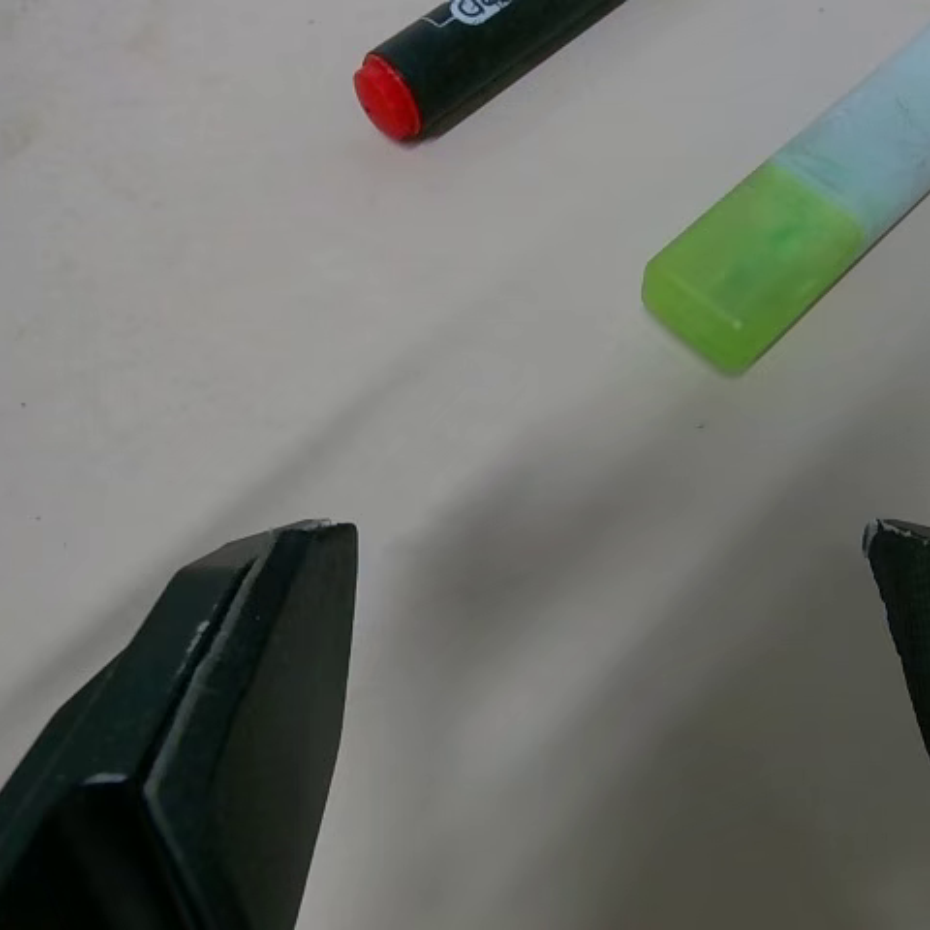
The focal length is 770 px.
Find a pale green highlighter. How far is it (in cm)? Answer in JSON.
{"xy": [746, 270], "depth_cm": 12.8}
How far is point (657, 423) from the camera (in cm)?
13.5
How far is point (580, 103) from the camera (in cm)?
16.5
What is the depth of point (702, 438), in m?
0.133
